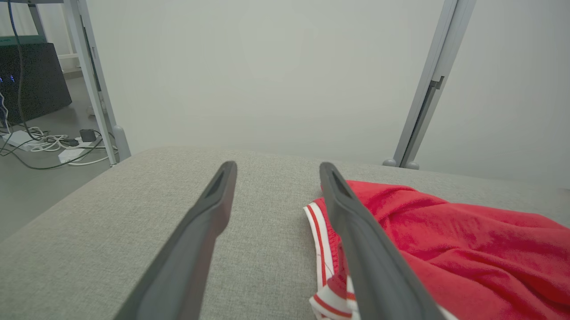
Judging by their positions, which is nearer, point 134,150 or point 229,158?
point 229,158

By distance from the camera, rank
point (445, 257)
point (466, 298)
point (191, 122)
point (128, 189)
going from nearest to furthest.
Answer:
point (466, 298)
point (445, 257)
point (128, 189)
point (191, 122)

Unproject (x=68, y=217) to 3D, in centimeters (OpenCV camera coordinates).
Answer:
(-26.5, 7.7, 25.7)

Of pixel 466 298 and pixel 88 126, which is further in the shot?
pixel 88 126

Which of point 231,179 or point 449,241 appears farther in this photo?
point 449,241

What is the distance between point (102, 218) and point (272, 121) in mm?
520

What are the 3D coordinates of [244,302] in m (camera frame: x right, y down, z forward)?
(-0.033, 0.122, 0.178)

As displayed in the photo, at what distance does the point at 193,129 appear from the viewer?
0.772 meters

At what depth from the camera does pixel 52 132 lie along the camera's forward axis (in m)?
1.259

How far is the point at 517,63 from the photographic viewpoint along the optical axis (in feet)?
1.724

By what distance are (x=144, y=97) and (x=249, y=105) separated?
37.5 centimetres

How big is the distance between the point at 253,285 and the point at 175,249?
6.08 inches

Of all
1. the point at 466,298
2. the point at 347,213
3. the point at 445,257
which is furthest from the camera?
the point at 445,257

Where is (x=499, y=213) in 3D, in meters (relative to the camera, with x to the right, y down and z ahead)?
(0.220, 0.060, 0.216)

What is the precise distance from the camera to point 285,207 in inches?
11.11

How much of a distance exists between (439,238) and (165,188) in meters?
0.337

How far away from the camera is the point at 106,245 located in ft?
0.722

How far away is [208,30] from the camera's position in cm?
60.8

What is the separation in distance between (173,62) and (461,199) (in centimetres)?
78.0

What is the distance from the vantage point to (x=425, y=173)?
38.4 centimetres

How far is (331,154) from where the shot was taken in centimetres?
72.5

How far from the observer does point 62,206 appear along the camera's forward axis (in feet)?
0.907

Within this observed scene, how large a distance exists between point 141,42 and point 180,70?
13.8cm
